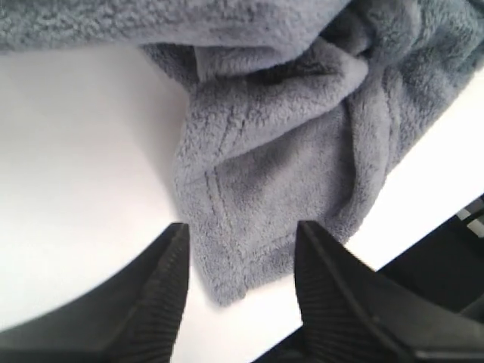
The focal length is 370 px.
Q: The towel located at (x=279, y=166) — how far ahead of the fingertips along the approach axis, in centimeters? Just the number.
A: 8.4
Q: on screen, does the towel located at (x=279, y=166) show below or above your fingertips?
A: above
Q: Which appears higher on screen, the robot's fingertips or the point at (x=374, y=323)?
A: the robot's fingertips
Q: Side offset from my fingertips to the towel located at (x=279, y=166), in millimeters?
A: right 19
